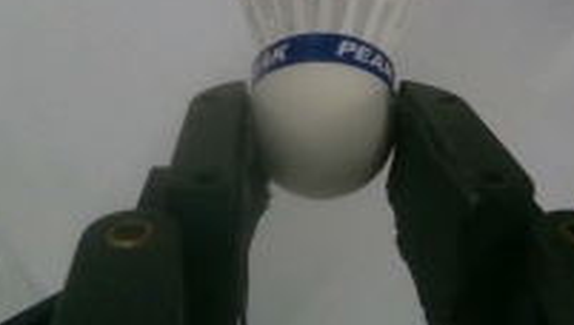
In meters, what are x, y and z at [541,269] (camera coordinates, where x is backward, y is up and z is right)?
(-0.070, -0.012, 0.028)

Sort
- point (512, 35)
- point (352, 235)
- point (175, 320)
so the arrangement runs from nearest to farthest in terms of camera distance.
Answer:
1. point (175, 320)
2. point (352, 235)
3. point (512, 35)

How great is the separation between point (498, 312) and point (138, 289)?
0.150ft

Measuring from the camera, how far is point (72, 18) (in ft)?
0.95

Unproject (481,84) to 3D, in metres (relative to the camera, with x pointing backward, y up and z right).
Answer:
(-0.373, 0.048, 0.116)

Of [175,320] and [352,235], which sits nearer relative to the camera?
[175,320]

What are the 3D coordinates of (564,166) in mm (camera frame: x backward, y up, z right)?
(-390, -2, 170)

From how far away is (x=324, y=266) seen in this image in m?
0.33

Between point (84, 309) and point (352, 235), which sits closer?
point (84, 309)

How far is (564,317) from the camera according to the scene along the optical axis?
64 mm

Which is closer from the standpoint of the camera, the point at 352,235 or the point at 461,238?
the point at 461,238

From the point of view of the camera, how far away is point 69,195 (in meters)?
0.29

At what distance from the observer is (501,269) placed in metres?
0.08

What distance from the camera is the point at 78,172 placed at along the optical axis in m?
0.29

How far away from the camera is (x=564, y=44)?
399mm

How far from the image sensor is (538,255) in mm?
72

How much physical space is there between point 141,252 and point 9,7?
0.837ft

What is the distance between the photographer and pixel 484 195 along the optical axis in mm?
75

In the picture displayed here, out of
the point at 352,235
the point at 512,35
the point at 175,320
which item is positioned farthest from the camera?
the point at 512,35

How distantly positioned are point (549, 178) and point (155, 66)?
0.25m

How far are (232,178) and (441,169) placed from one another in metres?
0.03

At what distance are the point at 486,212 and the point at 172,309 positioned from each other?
3.8cm
